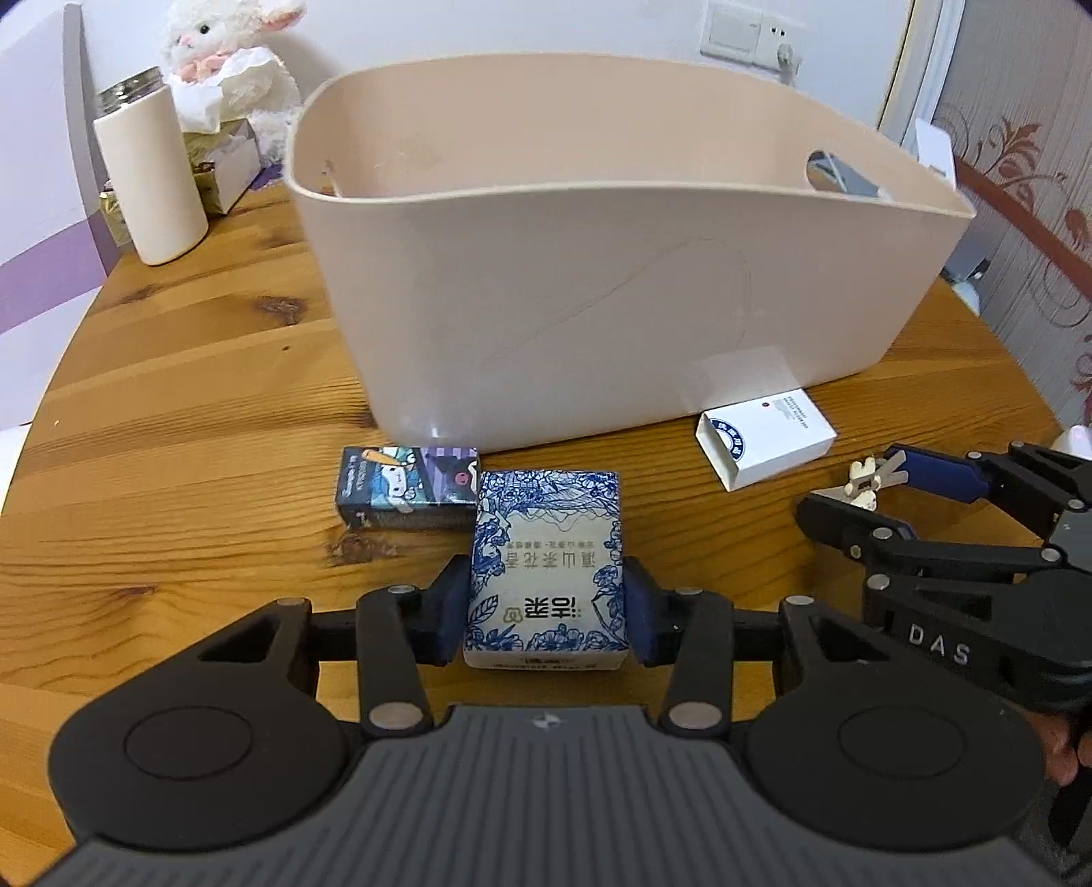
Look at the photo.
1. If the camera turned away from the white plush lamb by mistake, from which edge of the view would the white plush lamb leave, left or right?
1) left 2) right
1
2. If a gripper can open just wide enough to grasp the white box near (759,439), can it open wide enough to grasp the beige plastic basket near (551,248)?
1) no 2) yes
1
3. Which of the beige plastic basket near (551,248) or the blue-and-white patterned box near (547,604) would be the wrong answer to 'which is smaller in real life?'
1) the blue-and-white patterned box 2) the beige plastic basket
2
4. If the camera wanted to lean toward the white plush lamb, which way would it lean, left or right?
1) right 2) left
2
